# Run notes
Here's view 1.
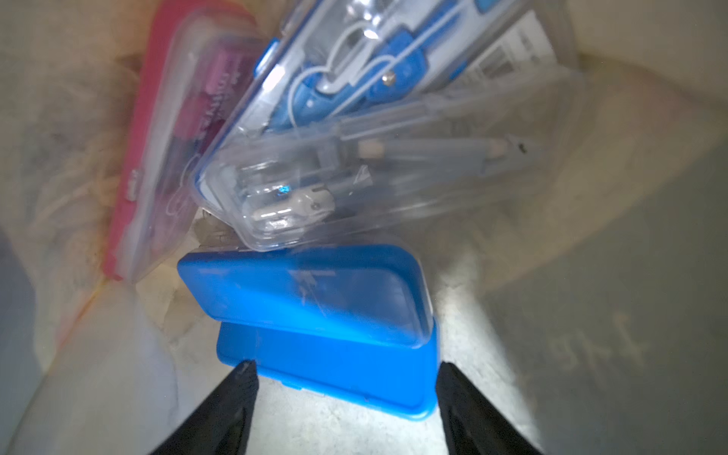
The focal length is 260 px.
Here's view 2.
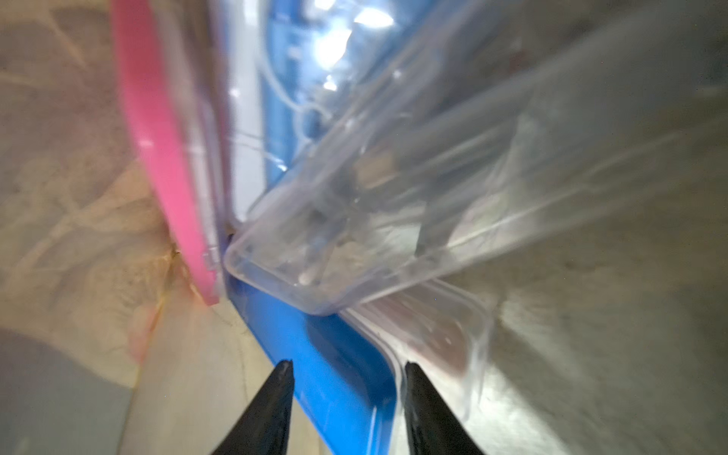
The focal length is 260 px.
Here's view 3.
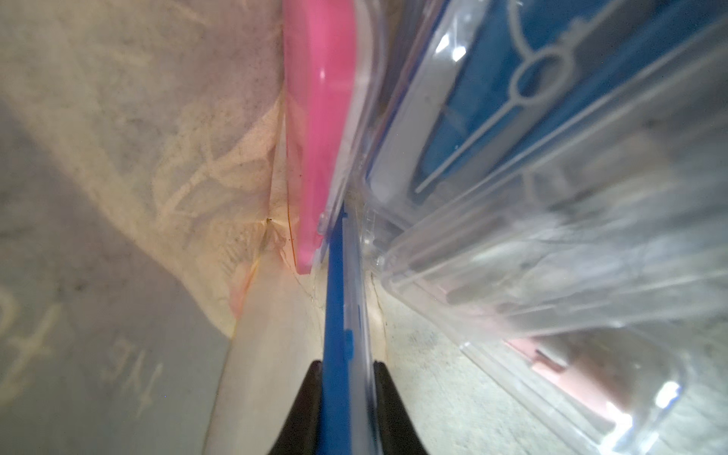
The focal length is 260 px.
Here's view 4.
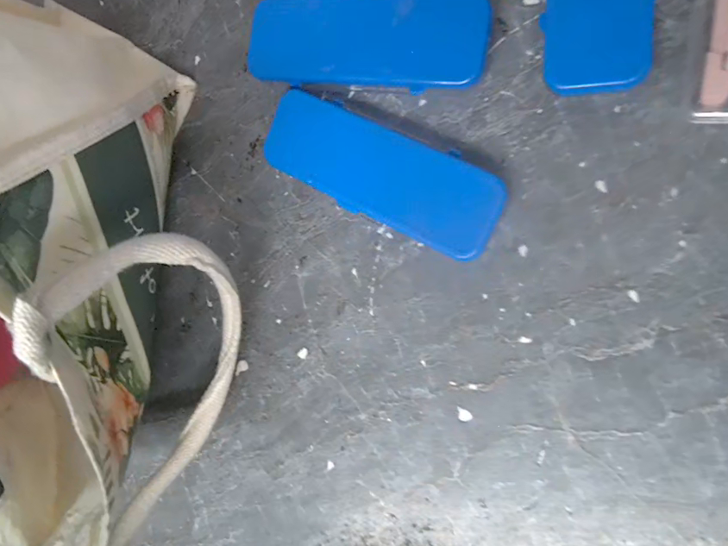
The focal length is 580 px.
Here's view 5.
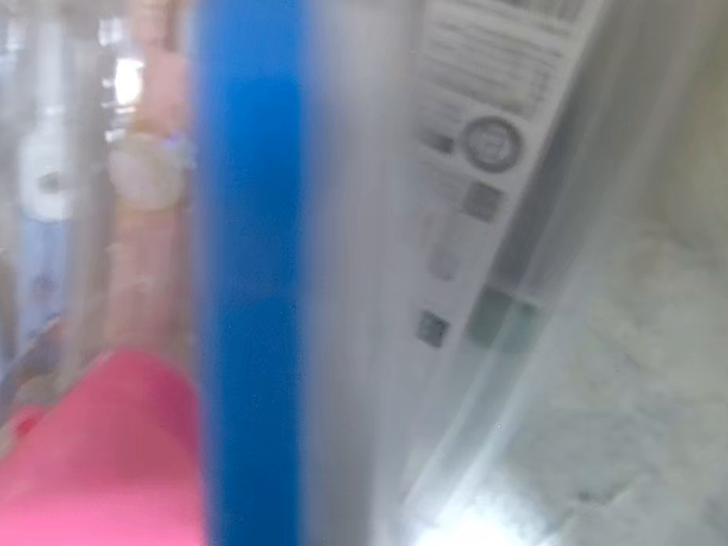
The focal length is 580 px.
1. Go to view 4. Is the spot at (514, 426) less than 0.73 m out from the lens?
Yep
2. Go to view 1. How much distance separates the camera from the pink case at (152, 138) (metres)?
0.11 m
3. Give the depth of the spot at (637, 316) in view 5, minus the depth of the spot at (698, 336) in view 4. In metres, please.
-0.22 m
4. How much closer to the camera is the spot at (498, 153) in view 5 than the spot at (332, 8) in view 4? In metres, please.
0.27 m
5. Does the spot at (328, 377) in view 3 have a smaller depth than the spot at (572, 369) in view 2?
Yep
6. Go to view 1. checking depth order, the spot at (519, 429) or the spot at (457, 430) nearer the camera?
The spot at (457, 430)
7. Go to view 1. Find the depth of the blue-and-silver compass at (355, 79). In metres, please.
0.10 m
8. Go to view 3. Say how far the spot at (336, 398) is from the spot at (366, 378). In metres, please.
0.01 m
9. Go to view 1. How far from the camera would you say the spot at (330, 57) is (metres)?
0.09 m
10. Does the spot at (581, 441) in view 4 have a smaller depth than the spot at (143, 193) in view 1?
Nope
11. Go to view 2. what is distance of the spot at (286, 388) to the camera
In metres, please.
0.08 m
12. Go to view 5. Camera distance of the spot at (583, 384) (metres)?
0.10 m
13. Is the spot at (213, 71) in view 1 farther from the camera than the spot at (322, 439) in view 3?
Yep
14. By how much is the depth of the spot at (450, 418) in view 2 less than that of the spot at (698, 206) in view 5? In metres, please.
0.02 m
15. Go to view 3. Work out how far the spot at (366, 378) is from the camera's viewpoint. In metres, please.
0.08 m
